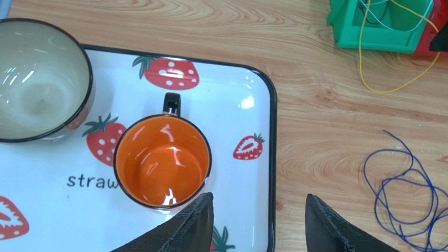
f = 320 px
* **the beige bowl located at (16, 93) left/right of gripper:** left
* **lateral gap from the fingertips to the orange mug (metres; use signs: + is right):** -0.114
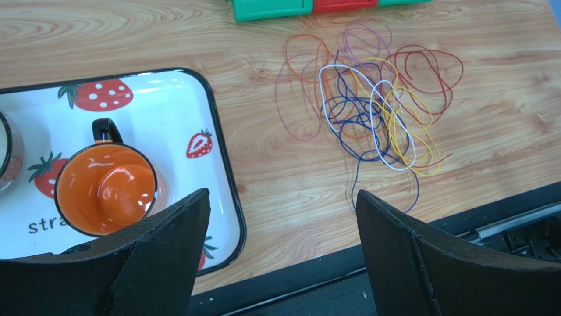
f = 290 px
* **the orange mug located at (110, 185) left/right of gripper:** left
* **lateral gap from the fingertips to the strawberry-print tray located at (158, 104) (metres; use signs: + is right):** -0.167
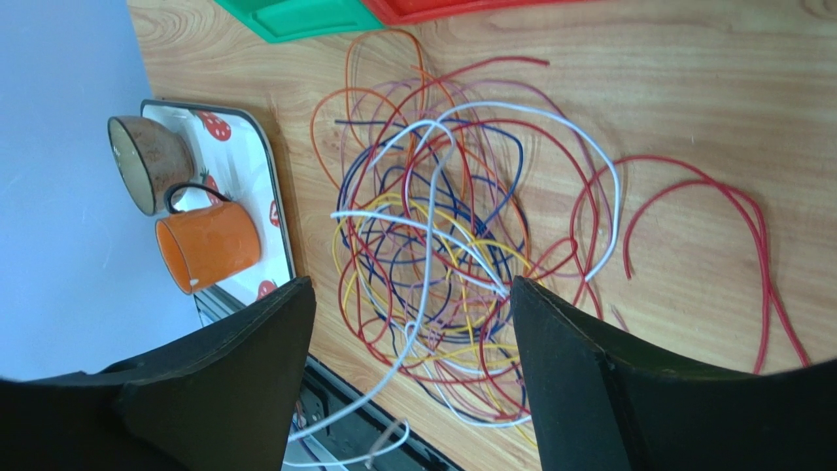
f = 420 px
* **the strawberry-patterned tray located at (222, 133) left/right of gripper:** left
* **lateral gap from the fingertips to the orange mug (metres; positive means right):** -0.220
